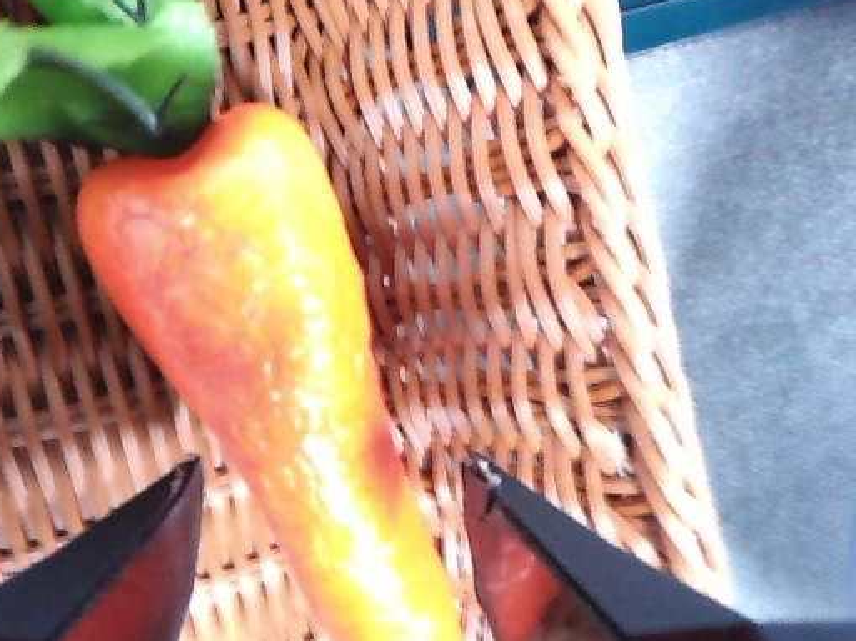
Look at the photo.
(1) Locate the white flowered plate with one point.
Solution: This image doesn't seem to have a white flowered plate in it.
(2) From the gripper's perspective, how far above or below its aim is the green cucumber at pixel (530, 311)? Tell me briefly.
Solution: I don't see a green cucumber.
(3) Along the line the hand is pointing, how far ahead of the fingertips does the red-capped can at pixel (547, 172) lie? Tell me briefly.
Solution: I can't find the red-capped can in this picture.
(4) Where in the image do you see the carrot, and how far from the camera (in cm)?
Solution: (264, 378), 12.1 cm
